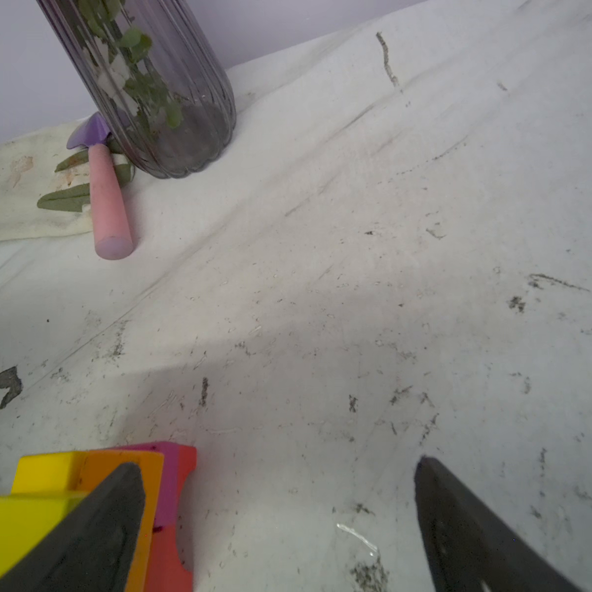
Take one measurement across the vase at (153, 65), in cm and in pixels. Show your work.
Real size ≈ 8.8 cm
Opposite edges: (93, 99), (205, 37)
Size in pixels = √((205 - 93)² + (99 - 37)²) = 128 px
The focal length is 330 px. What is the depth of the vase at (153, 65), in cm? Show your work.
Depth = focal length · real size / size in pixels = 330 · 8.8 / 128 = 22.7 cm
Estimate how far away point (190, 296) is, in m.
0.226
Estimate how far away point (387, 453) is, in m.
0.157
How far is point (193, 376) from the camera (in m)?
0.200
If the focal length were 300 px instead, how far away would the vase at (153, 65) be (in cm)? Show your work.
Depth = focal length · real size / size in pixels = 300 · 8.8 / 128 = 20.6 cm
